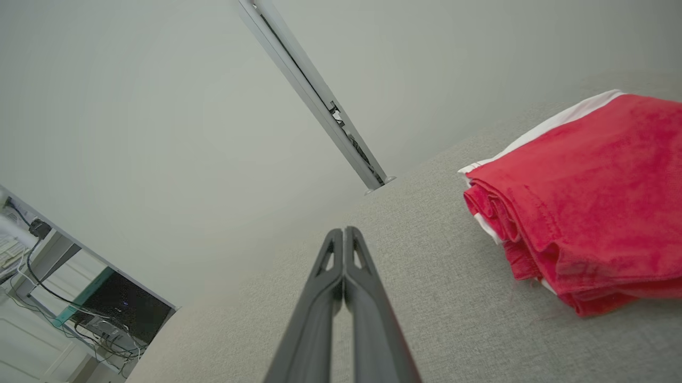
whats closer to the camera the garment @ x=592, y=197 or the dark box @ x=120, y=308 The garment.
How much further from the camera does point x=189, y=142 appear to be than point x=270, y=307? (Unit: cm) Roughly 34.3 centimetres.
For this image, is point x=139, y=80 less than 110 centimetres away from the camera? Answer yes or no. Yes.
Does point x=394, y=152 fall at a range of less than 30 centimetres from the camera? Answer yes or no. No.
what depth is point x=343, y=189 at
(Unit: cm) Roughly 77.6 centimetres.
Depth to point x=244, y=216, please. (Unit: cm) Roughly 83.4 centimetres.
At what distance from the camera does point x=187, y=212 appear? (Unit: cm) Roughly 83.4 centimetres.
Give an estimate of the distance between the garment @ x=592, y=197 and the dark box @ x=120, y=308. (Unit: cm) Roughly 180.5 centimetres.
